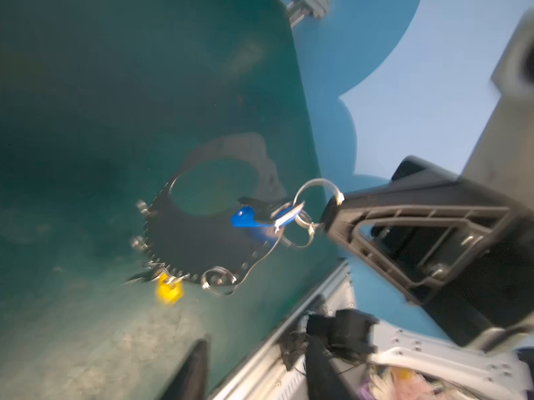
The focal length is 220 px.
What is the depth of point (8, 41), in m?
0.208
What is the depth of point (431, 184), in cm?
11.6
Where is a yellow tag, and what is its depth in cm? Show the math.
Pixel: (169, 292)
Edge pixels: (158, 285), (182, 296)
Size in pixels = √((182 - 158)² + (296 - 285)²) = 26 px
Physical size ≈ 3.5 cm
Depth = focal length · physical size / size in pixels = 220 · 3.5 / 26 = 29.6 cm
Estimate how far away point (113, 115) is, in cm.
26.7
